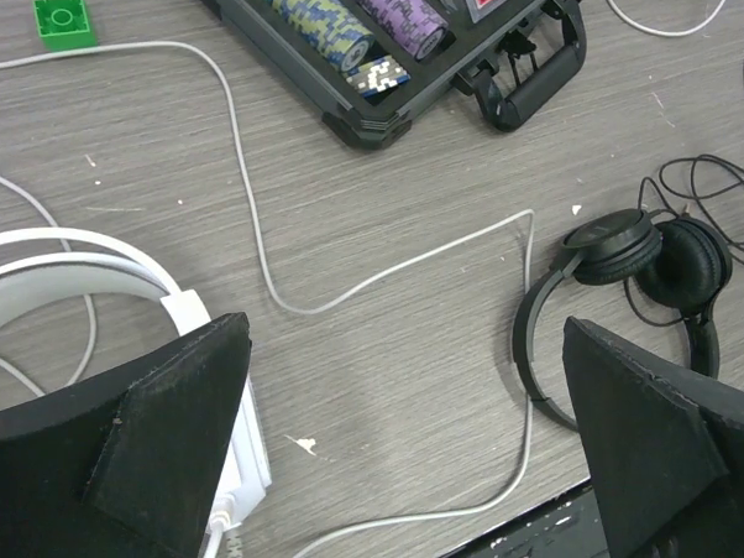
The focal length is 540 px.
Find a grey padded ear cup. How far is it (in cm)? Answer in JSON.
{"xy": [681, 280], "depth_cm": 39.3}
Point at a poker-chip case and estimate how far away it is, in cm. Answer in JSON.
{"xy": [368, 119], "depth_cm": 36.8}
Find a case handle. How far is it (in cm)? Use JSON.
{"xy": [507, 111], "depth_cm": 42.6}
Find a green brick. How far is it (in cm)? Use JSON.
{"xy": [62, 20], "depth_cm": 37.7}
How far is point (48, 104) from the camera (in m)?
0.373
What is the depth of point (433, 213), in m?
0.415
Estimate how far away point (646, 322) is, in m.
0.428
